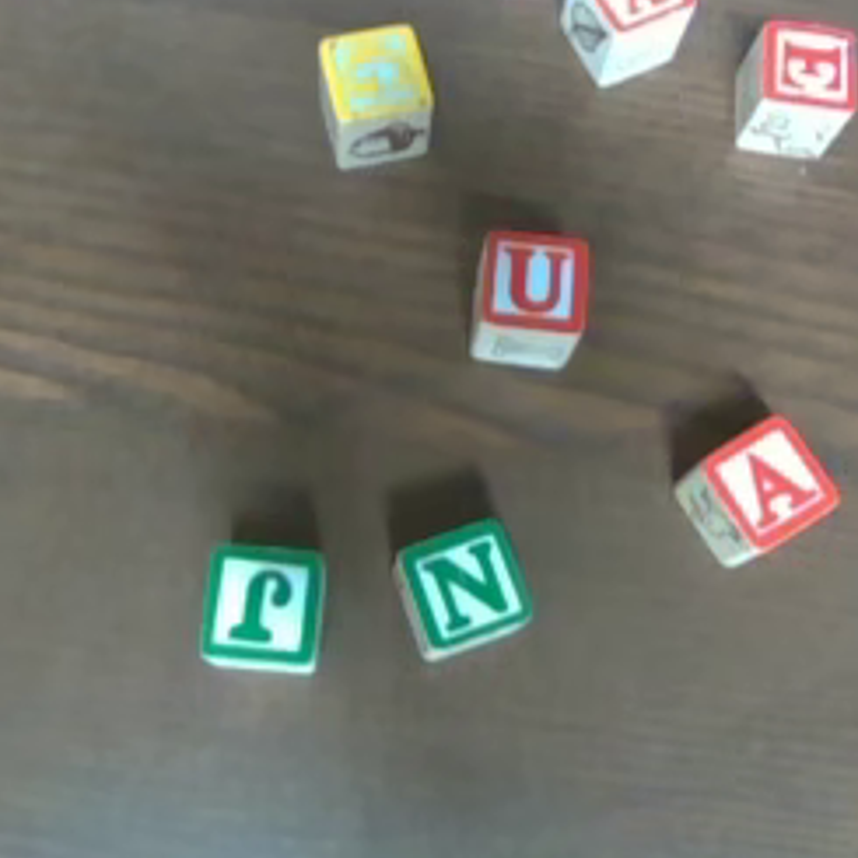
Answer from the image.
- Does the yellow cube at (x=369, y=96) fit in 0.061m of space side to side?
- Yes.
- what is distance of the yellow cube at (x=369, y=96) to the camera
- 0.348m, roughly.
